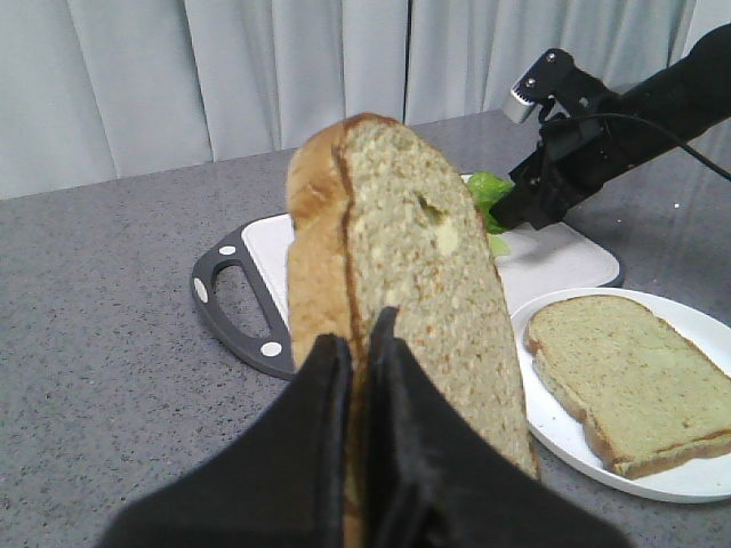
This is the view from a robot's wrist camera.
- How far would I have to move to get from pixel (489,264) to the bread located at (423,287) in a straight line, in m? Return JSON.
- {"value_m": 0.051}
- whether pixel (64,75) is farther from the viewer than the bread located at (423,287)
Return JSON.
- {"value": true}
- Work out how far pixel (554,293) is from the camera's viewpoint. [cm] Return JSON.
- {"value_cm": 44.0}
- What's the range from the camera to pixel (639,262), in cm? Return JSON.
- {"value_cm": 51.5}
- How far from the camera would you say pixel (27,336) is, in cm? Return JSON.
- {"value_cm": 44.5}
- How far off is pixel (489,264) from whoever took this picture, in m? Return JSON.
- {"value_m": 0.194}
